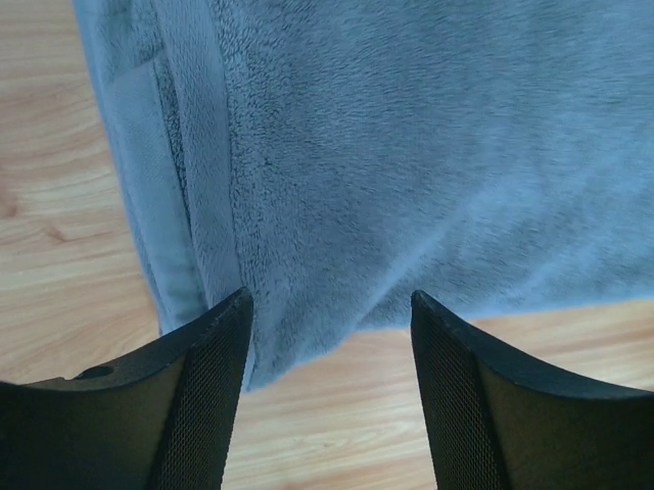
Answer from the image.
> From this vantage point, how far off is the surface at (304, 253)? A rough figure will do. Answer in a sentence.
It's 17 centimetres away.
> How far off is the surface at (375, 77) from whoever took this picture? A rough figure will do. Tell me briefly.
About 15 centimetres.
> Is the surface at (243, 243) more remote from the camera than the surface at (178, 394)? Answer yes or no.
yes
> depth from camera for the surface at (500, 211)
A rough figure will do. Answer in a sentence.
That's 18 centimetres.
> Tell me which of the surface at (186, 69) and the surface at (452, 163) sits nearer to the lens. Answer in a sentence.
The surface at (186, 69) is closer.
